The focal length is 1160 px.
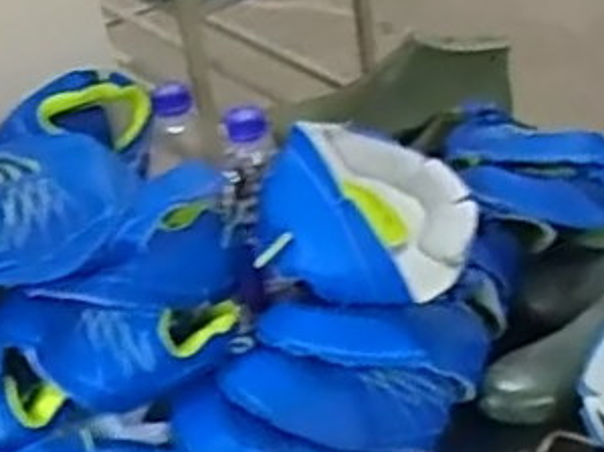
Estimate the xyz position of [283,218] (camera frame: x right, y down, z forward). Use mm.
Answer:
(-12, -5, 821)

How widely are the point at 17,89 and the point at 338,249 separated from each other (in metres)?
0.306

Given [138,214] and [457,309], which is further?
[457,309]

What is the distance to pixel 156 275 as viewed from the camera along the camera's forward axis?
80.5cm

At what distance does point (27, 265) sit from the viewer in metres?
0.730

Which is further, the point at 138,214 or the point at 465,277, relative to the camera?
the point at 465,277

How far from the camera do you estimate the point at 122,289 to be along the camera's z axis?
0.796m

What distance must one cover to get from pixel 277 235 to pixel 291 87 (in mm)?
985

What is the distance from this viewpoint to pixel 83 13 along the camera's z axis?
95.1cm

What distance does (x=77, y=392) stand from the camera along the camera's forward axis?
0.786 m

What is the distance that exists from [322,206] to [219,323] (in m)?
0.111

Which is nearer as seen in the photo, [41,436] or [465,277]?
[41,436]

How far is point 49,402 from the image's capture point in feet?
2.668

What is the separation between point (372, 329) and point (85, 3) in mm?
364

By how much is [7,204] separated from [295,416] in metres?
0.243

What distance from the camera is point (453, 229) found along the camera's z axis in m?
0.890

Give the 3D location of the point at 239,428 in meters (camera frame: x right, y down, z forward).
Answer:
(-0.043, 0.140, 0.802)

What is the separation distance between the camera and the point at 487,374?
0.876 meters

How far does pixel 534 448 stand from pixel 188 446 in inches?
10.05

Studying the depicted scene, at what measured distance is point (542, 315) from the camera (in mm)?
946

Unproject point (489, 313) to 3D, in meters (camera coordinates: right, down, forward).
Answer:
(0.148, 0.069, 0.903)
